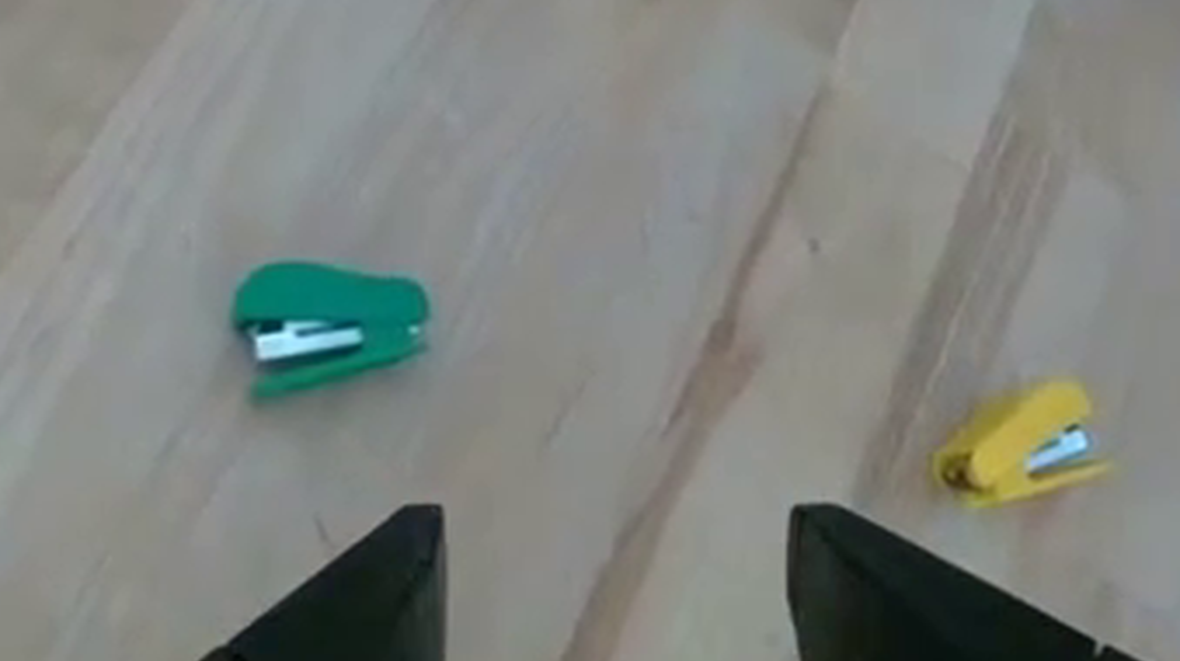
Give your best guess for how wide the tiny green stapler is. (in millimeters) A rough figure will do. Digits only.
23

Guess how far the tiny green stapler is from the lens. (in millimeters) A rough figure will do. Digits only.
226

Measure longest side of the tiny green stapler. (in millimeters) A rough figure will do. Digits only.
36

